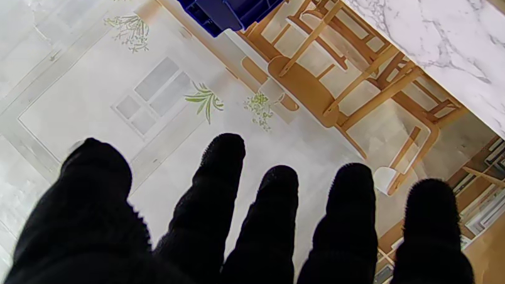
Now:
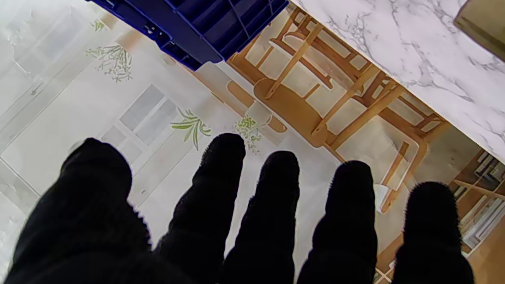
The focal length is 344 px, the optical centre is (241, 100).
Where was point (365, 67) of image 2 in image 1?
[381, 49]
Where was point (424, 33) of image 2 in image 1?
[446, 10]
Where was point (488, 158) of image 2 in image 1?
[500, 147]
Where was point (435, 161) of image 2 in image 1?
[445, 148]
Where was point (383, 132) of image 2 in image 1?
[395, 116]
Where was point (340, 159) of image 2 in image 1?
[349, 142]
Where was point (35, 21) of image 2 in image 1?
out of view
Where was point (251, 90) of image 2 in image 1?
[265, 67]
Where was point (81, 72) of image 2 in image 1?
[99, 41]
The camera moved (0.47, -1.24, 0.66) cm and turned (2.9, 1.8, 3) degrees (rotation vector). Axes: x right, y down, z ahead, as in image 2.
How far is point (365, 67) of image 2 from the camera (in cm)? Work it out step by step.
Same point in image 1: (381, 49)
Lens distortion: small
With the camera's turn undone = (381, 49) rotated by (-2.9, -1.8, -3) degrees = (365, 60)
Disparity in y = 60 - 67 = -7 px, too small to triangulate
Estimated depth ~ 65.7 cm
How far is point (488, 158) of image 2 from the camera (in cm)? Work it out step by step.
Same point in image 1: (500, 147)
Lens distortion: small
With the camera's turn undone = (500, 147) rotated by (-2.9, -1.8, -3) degrees = (488, 150)
Disparity in y = 150 - 158 = -8 px, too small to triangulate
Estimated depth ~ 62.3 cm
